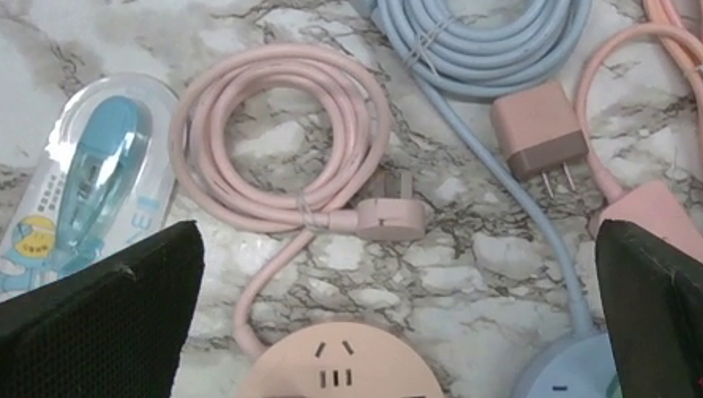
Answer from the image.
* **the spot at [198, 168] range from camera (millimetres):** 383
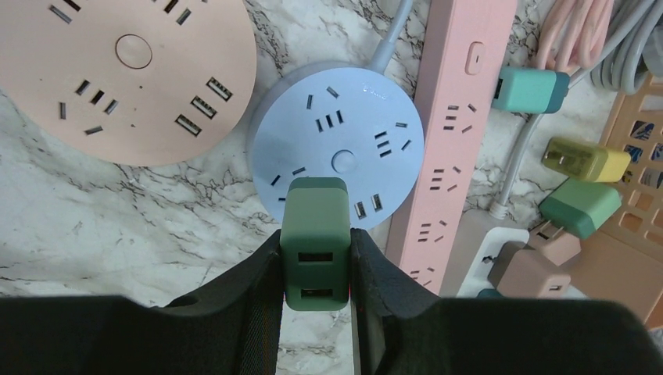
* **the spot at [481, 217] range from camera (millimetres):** 278
